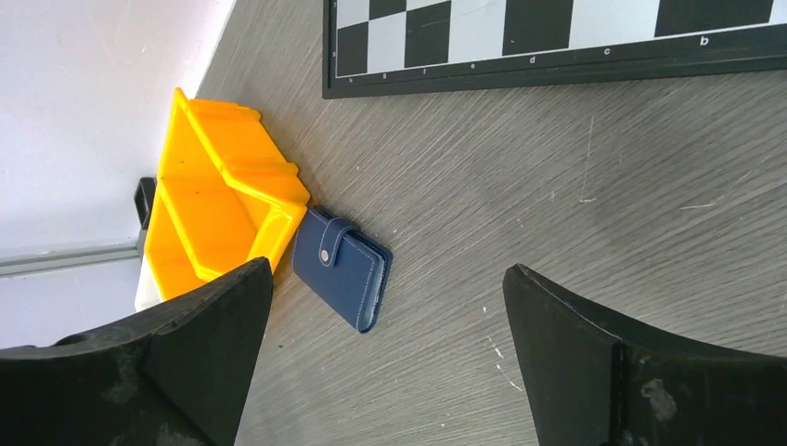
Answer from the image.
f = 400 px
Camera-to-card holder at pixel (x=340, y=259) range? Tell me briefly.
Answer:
Close to 333 mm.
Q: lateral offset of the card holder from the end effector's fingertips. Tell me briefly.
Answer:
Looks like 43 mm to the left.
